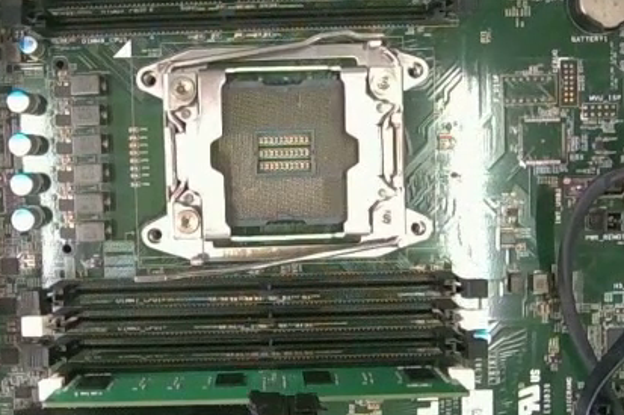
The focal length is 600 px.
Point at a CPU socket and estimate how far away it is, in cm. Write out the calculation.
Location: (283, 133)
Edge pixels: (165, 151), (402, 143)
Size in pixels = sqrt((402 - 165)**2 + (151 - 143)**2) = 237 px
Actual size ~ 8.3 cm
Depth = focal length * actual size / size in pixels = 600 * 8.3 / 237 = 21.0 cm
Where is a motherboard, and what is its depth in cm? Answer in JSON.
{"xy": [236, 148], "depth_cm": 21.1}
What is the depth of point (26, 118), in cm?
21.4
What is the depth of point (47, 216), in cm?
21.6
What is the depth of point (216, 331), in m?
0.22
